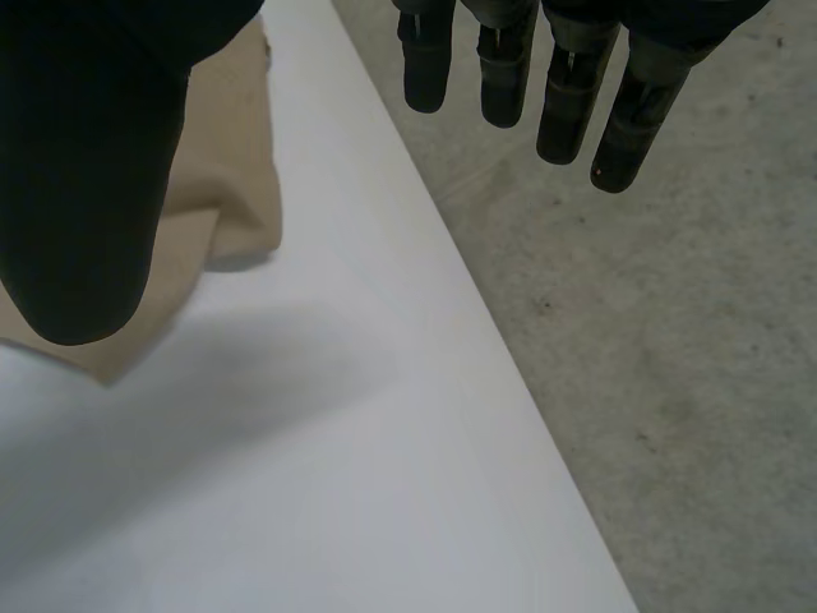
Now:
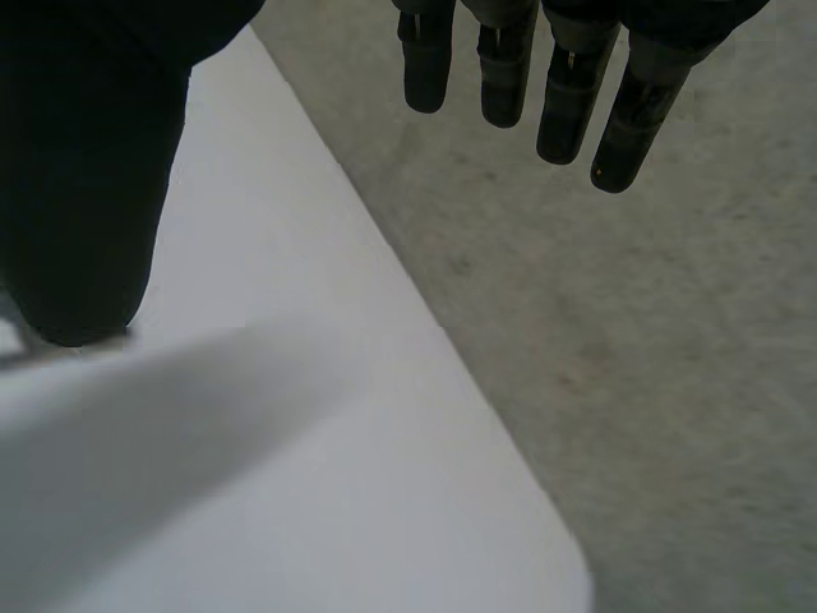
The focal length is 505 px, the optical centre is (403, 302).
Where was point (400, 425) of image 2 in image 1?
[470, 465]
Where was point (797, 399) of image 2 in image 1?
out of view
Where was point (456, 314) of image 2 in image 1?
[533, 355]
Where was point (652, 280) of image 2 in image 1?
[750, 343]
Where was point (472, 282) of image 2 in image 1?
[553, 325]
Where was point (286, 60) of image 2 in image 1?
[389, 93]
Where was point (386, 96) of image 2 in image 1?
[483, 133]
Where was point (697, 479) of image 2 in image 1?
[787, 566]
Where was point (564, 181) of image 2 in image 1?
[660, 232]
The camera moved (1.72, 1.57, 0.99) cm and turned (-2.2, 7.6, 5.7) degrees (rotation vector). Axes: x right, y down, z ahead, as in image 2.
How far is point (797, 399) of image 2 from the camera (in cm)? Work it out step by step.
Match in image 1: out of view, so can't triangulate
Estimated depth ~ 55.5 cm
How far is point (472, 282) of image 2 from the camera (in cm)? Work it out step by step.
Match in image 1: (553, 325)
Lens distortion: small
Corrected for the turn = (553, 325) rotated by (2.2, -7.6, -5.7) degrees = (483, 294)
Shift in y = 294 - 282 = 12 px
Pixels from centre = 294 - 302 = -8 px
Depth = (focal length * move down - pixels from centre * move ahead) / shift = (505 * 1.57 - (-8) * 0.99) / 12 = (792.85 - (-7.92)) / 12 = 800.77 / 12 = 66.7 cm
